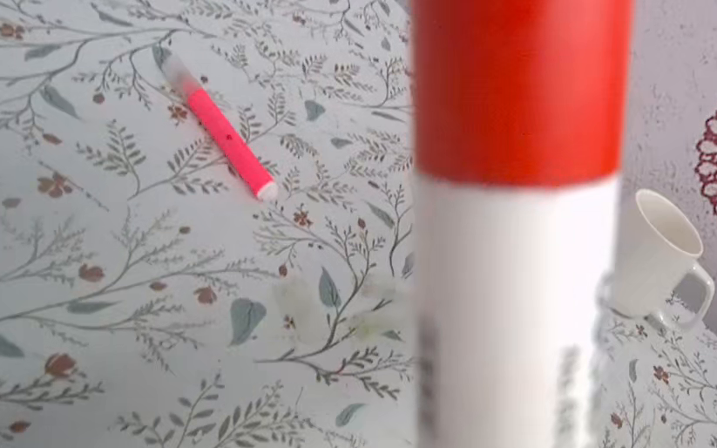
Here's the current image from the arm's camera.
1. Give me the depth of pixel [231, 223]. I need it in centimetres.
41.1cm.
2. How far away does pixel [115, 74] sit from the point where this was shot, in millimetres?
465mm.
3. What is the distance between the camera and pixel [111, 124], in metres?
0.430m.
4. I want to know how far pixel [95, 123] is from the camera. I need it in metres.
0.426m.
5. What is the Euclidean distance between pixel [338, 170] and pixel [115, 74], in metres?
0.163m.
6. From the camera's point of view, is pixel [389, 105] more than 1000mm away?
Nope.
